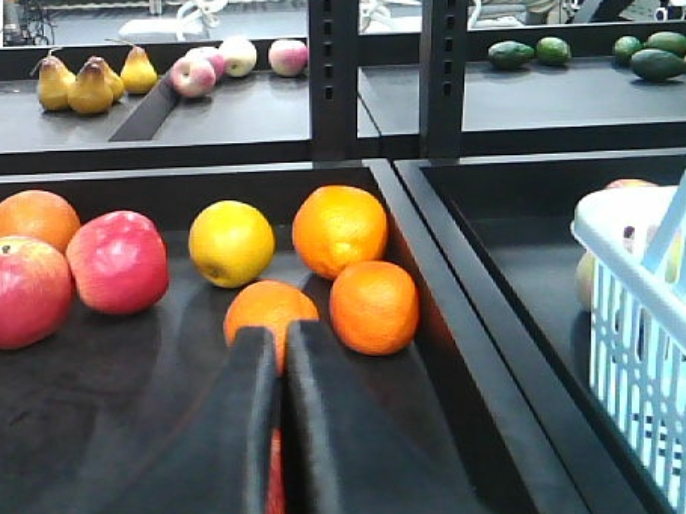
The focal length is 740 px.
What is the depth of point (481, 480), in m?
0.454
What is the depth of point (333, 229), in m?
0.693
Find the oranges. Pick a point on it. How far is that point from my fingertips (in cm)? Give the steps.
Where the fingertips would meet: pixel (280, 372), depth ≈ 12.0 cm
Oranges: pixel (339, 231), depth ≈ 69.2 cm
Forward = object depth − fingertip depth = 69.2 − 12.0 = 57.2 cm
Right of the fingertips ≈ 5.7 cm
Down from the fingertips ≈ 1.1 cm
Straight-line distance = √(forward² + right² + down²) = √(57.2² + 5.7² + 1.1²) = 57.5 cm
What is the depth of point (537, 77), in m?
1.464
